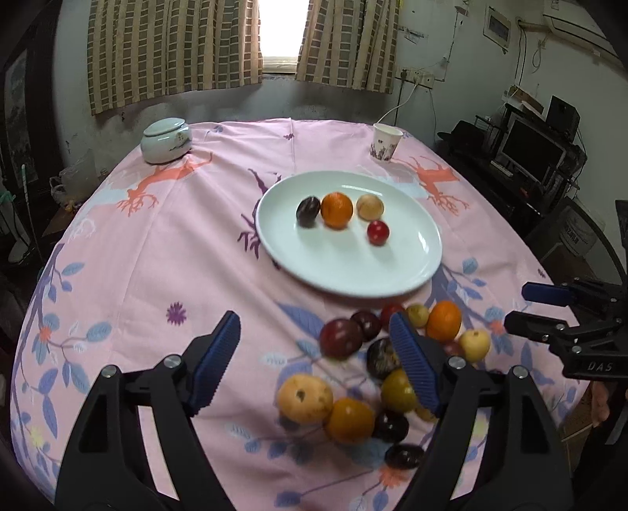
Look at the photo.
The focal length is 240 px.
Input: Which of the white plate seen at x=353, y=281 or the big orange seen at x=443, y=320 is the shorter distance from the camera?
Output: the big orange
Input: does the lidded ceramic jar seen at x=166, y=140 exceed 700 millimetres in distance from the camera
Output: no
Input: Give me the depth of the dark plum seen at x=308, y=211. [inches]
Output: 12.5 inches
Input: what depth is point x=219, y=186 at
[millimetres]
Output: 395 millimetres
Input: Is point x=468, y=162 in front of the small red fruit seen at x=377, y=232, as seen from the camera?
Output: no
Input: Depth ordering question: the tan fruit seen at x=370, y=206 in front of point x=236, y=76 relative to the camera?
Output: yes
